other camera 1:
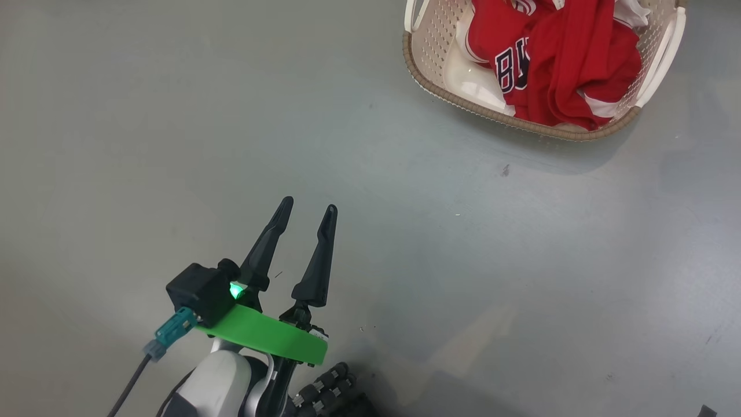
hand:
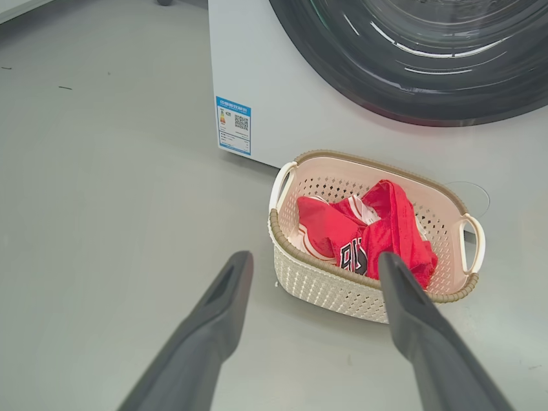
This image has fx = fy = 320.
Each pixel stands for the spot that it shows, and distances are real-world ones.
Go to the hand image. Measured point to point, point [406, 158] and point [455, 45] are eighteen centimetres apart.
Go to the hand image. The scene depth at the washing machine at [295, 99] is fifty-four centimetres.
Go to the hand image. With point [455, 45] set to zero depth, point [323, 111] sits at thirteen centimetres.
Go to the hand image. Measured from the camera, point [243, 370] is forty centimetres away.
